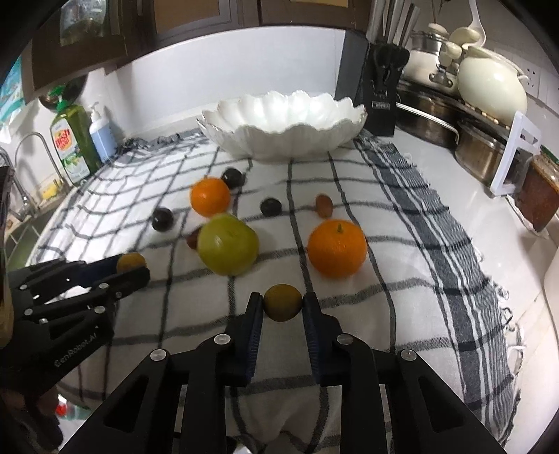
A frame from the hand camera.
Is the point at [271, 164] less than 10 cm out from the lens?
no
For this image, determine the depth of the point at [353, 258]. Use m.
About 0.148 m.
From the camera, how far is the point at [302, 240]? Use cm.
I'd say 19.6 cm.
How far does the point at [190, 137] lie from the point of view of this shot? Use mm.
It's roughly 423 mm from the lens.
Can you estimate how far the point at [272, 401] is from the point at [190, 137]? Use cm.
They're about 50.6 cm apart.
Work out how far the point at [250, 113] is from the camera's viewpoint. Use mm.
Looks like 402 mm.
